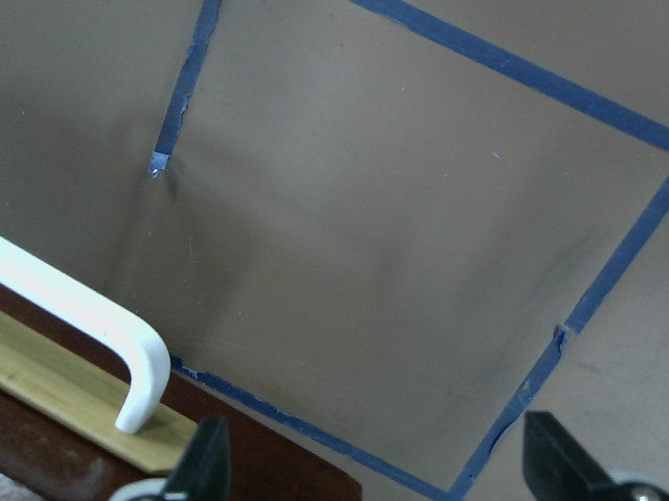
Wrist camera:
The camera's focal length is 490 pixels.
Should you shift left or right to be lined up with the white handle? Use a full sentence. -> The side of the gripper that the white handle is on is the left.
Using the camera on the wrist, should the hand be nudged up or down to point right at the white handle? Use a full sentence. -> To be aimed dead at the white handle, I should move in my camera view up.
